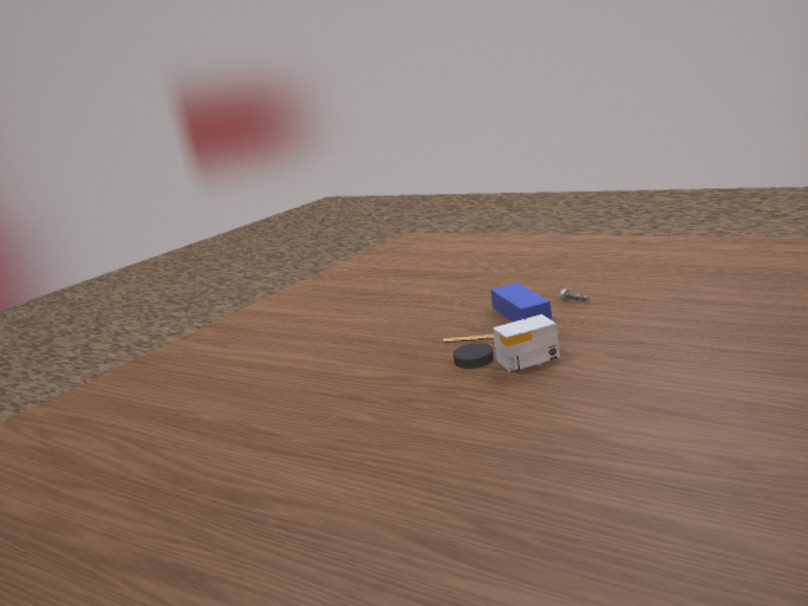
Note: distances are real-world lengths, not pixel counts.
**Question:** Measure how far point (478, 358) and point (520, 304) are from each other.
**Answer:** 12.4 cm.

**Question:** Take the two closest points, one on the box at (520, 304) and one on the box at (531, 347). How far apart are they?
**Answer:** 6.6 cm.

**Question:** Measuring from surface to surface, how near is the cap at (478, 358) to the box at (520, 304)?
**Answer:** 7.3 cm.

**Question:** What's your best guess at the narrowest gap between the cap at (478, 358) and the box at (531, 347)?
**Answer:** 0.6 cm.

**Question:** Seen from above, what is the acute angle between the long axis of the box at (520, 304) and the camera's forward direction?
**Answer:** 13°.

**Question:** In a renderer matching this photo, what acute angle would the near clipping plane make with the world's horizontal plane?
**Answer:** 72°.

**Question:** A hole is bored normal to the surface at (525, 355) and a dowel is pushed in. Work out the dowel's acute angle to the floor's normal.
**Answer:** 90°.

